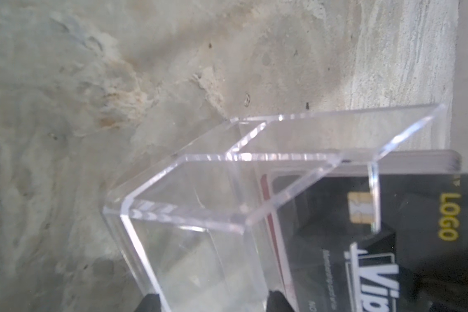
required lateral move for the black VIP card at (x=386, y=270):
Right.
